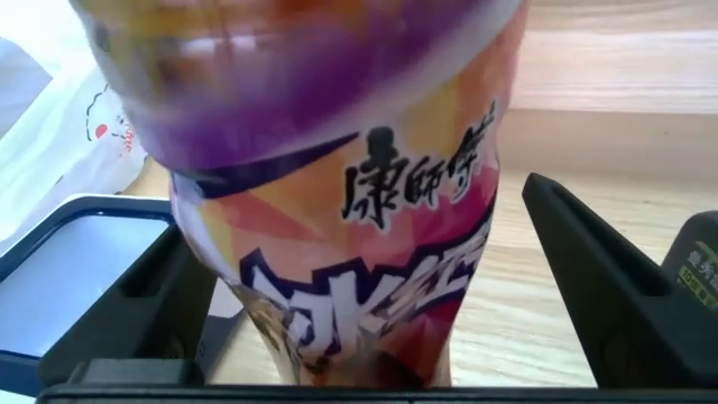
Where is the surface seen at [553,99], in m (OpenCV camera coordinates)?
(0.210, -0.110, 0.387)

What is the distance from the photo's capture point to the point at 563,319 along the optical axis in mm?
190

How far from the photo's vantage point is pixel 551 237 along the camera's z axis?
0.348 feet

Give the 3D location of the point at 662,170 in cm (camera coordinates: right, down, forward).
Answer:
(23.3, -2.5, 27.6)

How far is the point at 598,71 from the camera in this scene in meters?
0.356

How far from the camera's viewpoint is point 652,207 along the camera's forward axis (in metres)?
0.246

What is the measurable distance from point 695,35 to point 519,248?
10.37 inches

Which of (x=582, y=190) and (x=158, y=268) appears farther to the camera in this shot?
(x=582, y=190)

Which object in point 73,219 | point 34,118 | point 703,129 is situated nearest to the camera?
point 73,219

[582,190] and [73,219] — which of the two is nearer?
[73,219]

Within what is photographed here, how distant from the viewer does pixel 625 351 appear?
7.7 centimetres

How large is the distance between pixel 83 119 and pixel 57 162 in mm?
35

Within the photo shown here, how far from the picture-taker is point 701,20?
0.992ft

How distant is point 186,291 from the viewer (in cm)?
8.5

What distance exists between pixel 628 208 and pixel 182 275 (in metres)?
0.280

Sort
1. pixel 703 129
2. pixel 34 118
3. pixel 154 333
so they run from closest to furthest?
1. pixel 154 333
2. pixel 34 118
3. pixel 703 129

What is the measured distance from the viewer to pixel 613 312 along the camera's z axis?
0.264ft

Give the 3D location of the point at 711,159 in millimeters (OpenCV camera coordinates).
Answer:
(272, -33, 278)

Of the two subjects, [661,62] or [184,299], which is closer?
[184,299]

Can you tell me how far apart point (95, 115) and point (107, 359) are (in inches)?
10.71

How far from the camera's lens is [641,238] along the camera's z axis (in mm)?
226

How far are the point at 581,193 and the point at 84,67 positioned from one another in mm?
366

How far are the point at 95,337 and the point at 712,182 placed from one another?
35.7cm
